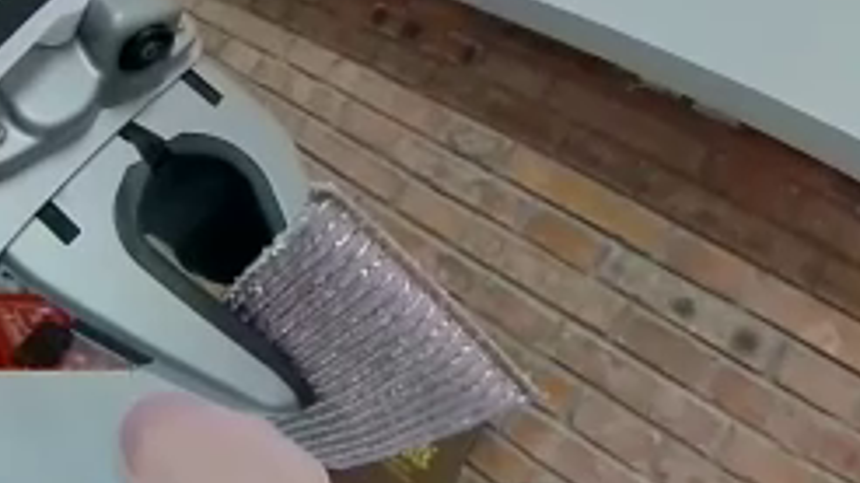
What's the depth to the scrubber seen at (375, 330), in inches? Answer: The camera is 5.8in from the scrubber seen at (375, 330).
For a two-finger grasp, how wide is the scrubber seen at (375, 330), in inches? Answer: 3.1in
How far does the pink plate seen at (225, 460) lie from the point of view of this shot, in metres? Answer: Roughly 0.553m.
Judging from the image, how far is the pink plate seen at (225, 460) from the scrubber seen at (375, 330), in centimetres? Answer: roughly 55.6cm
